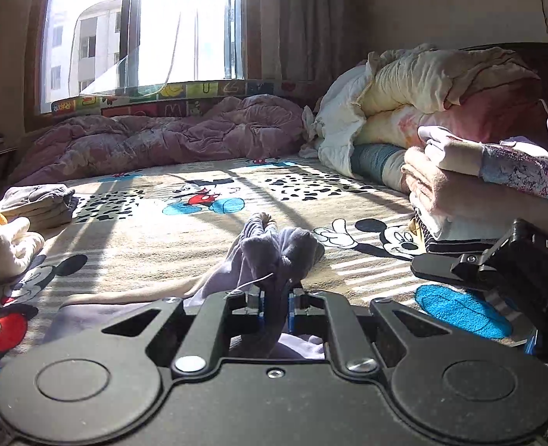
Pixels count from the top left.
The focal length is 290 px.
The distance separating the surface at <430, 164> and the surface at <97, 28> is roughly 1.91 meters.
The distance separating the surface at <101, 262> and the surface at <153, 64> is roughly 1.46 meters.
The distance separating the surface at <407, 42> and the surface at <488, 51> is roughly 0.90 meters.
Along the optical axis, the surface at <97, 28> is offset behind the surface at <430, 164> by 0.90 meters.
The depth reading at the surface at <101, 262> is 0.37 meters.
